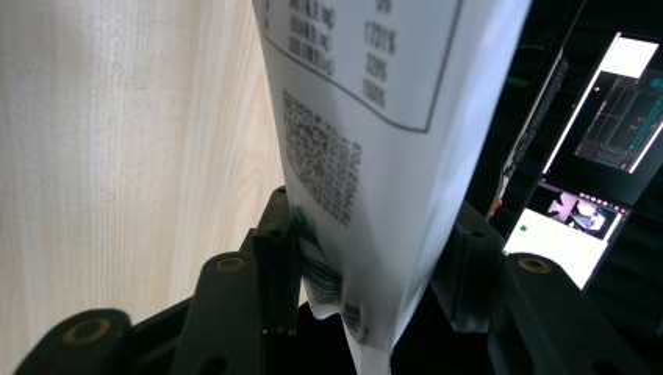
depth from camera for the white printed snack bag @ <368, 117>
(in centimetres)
I'd say 5.5 cm.
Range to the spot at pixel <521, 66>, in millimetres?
Looks like 1176 mm.
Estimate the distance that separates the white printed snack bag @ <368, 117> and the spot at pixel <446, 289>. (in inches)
Close to 2.1 in.
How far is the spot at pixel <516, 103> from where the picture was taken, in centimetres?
Somewhere near 123.7 cm.
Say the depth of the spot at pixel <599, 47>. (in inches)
Depth: 44.5 in.
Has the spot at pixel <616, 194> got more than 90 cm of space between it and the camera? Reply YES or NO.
YES
